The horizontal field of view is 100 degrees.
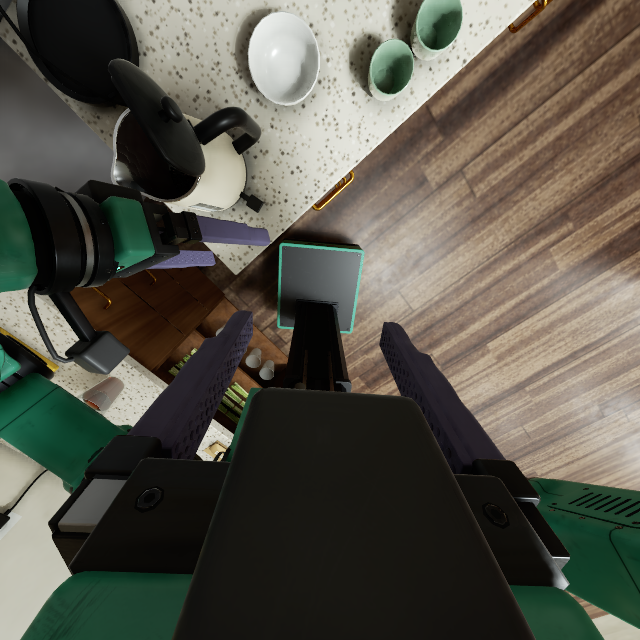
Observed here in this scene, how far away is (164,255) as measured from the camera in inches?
8.01

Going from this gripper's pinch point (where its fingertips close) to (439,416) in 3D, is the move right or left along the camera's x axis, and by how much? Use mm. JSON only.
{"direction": "right", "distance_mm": 43}

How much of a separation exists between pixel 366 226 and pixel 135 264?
1346 millimetres

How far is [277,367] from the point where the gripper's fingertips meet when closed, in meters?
1.545

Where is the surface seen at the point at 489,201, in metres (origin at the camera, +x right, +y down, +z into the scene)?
(0.874, -0.611, 1.373)

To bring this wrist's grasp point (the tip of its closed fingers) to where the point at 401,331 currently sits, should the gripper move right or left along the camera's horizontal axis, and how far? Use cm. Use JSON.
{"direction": "right", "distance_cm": 4.9}

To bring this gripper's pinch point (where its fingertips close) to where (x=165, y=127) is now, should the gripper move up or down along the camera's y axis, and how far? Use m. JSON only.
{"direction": "up", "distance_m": 0.214}

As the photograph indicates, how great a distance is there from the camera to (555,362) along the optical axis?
70.12 inches

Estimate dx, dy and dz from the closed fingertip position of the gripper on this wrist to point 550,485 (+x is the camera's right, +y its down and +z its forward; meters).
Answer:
(0.233, 0.161, 0.099)

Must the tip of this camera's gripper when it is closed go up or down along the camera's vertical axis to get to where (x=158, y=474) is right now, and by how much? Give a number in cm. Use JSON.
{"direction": "down", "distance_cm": 2.6}

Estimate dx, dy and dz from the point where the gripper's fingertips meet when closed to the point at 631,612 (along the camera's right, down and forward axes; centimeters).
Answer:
(20.9, 19.0, 0.9)

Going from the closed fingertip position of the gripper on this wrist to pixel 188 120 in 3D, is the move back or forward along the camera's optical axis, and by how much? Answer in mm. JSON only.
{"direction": "forward", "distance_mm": 183}

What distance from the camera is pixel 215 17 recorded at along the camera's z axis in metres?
0.458

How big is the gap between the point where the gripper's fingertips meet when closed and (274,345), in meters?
1.465

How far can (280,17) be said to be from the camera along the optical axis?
0.426 metres

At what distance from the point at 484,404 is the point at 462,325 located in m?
0.698

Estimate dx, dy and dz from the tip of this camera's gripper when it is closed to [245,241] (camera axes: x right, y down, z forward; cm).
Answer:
(-7.2, -8.3, 9.3)

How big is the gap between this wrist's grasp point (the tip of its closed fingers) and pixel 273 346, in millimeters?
1468

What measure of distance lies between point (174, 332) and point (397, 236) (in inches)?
46.02

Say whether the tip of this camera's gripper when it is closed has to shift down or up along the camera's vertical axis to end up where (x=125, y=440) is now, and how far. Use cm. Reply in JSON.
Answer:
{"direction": "down", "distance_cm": 2.6}
